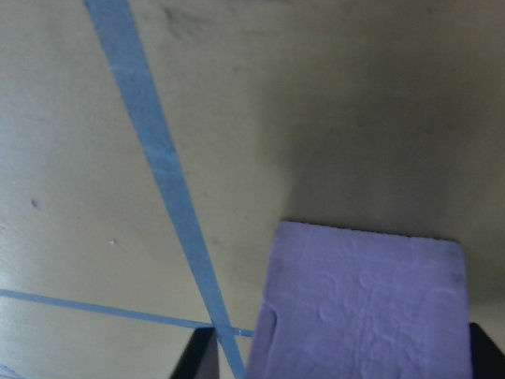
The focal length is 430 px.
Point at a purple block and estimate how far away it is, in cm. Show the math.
Pixel: (362, 320)
Edges: (260, 312), (467, 312)
Size in the image = 467 - 260 = 207 px
Real size ≈ 5.7 cm
Distance = focal length · real size / size in the image = 430 · 5.7 / 207 = 11.8 cm
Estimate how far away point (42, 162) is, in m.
0.138
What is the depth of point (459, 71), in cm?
9.0
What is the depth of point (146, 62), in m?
0.101
